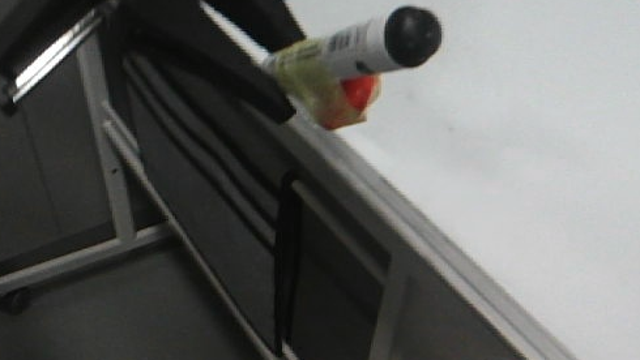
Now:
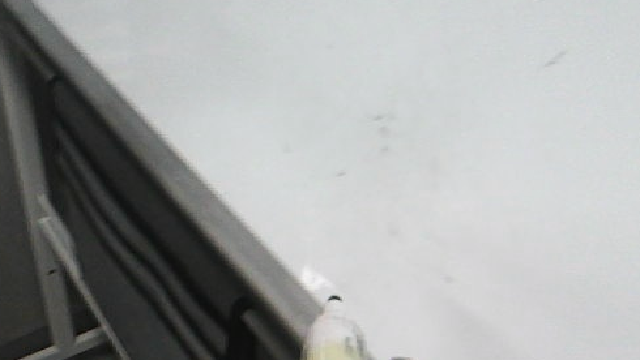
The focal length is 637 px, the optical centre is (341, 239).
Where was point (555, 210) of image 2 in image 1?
[538, 75]
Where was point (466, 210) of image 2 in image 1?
[471, 77]
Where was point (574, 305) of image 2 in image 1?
[545, 145]
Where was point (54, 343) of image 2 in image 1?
[117, 236]
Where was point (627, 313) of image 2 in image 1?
[583, 148]
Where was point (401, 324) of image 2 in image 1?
[416, 165]
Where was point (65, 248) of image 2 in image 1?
[128, 148]
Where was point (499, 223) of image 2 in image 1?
[495, 86]
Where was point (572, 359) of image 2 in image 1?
[540, 183]
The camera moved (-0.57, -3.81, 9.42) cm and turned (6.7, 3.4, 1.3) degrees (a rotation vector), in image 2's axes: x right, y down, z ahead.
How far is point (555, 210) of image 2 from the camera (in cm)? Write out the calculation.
Match in image 1: (538, 75)
Lens distortion: small
Corrected for the turn = (538, 75) rotated by (-6.7, -3.4, -1.3) degrees = (491, 151)
Disparity in x = 491 - 555 = -64 px
Pixels from centre = 491 - 341 = 150 px
Depth = (focal length × move right - pixels from centre × move ahead) / disparity = (637 × (-0.57) - 150 × 9.42) / (-64) = (-363.09 - 1413) / (-64) = -1776.09 / (-64) = 27.8 cm
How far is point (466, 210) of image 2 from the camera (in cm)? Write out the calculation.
Match in image 1: (471, 77)
Lens distortion: small
Corrected for the turn = (471, 77) rotated by (-6.7, -3.4, -1.3) degrees = (427, 153)
Disparity in y = 153 - 210 = -57 px
Pixels from centre = 153 - 239 = -86 px
Depth = (focal length × move down - pixels from centre × move ahead) / disparity = (637 × (-3.81) - (-86) × 9.42) / (-57) = (-2426.97 - (-810.12)) / (-57) = -1616.85 / (-57) = 28.4 cm
